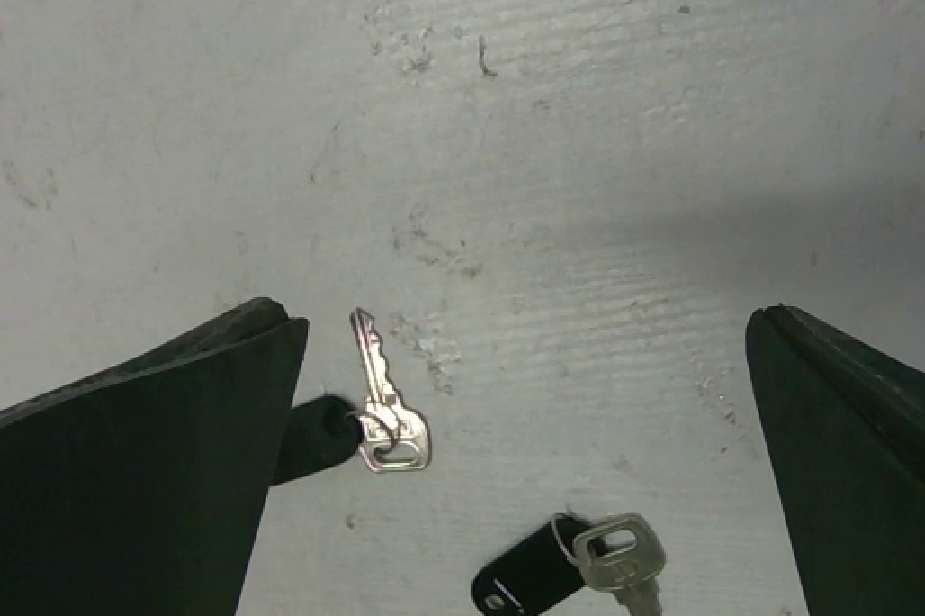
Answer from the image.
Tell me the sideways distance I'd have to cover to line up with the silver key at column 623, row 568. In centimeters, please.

Around 2.9 cm to the right.

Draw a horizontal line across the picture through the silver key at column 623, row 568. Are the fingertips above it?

Yes.

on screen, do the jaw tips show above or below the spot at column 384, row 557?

The jaw tips appear above the spot at column 384, row 557 in the photo.

